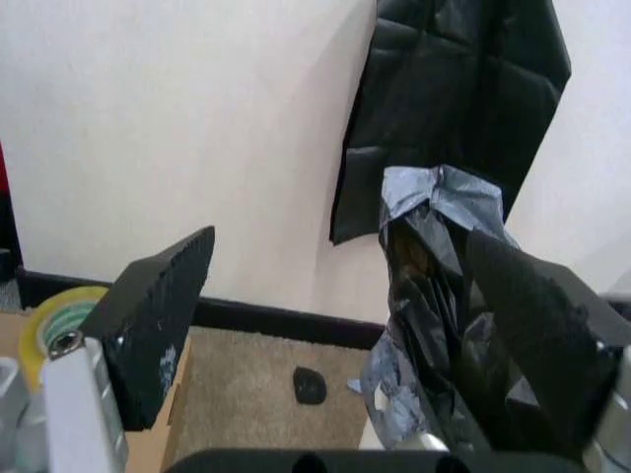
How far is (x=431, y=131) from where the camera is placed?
481 mm

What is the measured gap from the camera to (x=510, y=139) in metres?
0.473

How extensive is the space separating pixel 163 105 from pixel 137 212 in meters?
0.142

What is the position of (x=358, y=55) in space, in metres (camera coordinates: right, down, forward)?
(0.061, -0.197, 0.460)

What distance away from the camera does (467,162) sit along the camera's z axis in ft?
1.634

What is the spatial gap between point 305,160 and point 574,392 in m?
0.455

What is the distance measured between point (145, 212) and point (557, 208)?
0.738m

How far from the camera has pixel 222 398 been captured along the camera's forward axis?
20.54 inches

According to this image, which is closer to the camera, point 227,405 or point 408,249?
point 408,249

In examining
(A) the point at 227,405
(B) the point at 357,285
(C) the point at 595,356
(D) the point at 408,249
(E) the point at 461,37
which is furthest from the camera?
(B) the point at 357,285

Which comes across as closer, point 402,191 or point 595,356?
point 595,356

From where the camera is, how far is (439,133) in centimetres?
48.4

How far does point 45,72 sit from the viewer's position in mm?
421

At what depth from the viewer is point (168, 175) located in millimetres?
493

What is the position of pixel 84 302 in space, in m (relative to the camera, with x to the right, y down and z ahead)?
(-0.332, 0.068, 0.451)

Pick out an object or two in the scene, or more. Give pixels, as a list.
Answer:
- garbage bag (433,297)

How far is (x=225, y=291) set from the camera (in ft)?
1.929

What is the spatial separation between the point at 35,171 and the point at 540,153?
81.5 cm
